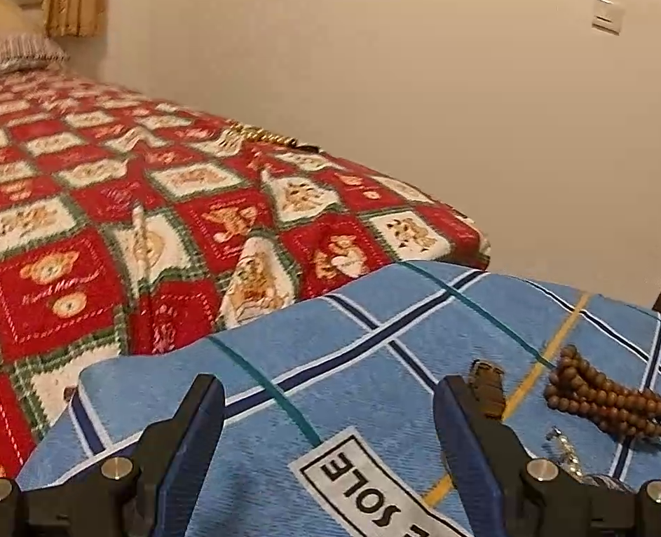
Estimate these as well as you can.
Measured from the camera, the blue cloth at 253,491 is 14 cm away.
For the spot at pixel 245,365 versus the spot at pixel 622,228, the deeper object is the spot at pixel 622,228.
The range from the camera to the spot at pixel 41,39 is 124 cm.
